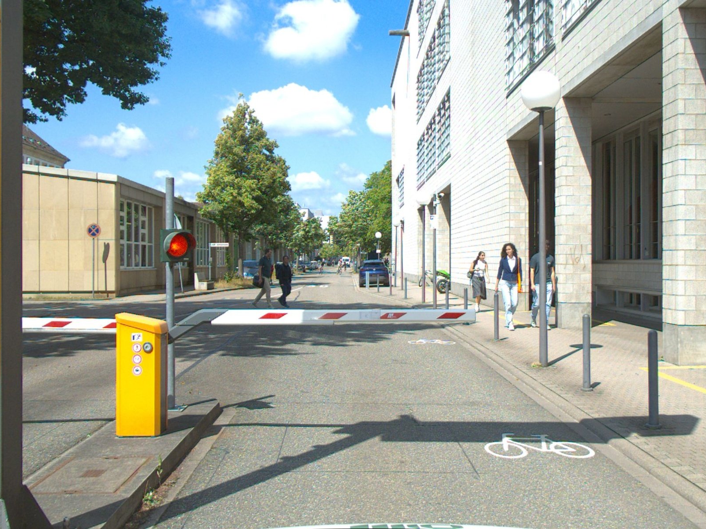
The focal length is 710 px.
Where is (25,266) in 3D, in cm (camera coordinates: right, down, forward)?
(-1398, 6, 3074)

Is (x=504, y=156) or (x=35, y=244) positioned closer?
(x=504, y=156)

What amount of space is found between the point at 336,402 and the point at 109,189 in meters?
25.6

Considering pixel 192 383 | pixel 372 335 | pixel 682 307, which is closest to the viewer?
pixel 192 383

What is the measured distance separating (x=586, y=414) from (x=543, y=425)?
0.50m

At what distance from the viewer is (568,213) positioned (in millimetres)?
15185

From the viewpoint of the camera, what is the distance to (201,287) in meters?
37.6

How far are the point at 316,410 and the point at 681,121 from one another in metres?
6.43

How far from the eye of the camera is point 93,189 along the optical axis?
3081cm

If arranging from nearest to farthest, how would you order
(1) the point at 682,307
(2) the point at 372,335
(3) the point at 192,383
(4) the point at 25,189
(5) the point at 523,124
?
(3) the point at 192,383 < (1) the point at 682,307 < (2) the point at 372,335 < (5) the point at 523,124 < (4) the point at 25,189

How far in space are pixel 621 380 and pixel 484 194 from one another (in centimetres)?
1590

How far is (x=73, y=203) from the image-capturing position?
30762mm

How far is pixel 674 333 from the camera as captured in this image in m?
9.98

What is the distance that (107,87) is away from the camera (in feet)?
55.1

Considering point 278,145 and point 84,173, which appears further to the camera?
point 278,145

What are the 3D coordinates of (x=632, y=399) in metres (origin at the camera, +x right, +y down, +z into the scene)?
(3.00, 1.38, 7.59)

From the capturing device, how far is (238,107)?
45930 millimetres

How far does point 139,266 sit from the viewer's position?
118 feet

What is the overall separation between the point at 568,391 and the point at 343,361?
3542 millimetres

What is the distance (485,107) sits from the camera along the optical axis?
78.6ft

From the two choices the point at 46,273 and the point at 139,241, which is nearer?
the point at 46,273

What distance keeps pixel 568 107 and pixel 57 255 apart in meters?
23.5

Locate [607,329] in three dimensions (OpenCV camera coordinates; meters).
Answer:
(5.23, 1.27, 14.57)
